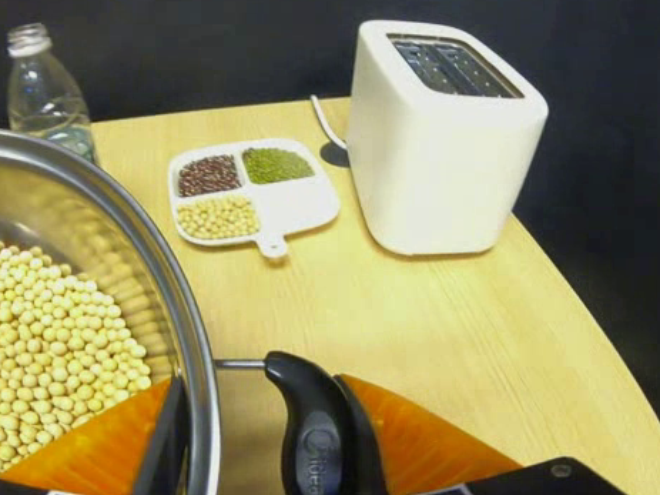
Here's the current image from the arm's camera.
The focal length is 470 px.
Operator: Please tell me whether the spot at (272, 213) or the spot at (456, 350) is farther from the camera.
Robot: the spot at (272, 213)
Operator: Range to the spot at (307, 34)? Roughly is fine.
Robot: about 0.61 m
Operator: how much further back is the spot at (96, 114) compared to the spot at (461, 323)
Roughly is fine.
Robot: about 0.25 m
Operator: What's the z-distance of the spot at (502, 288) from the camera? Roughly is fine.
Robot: about 0.37 m
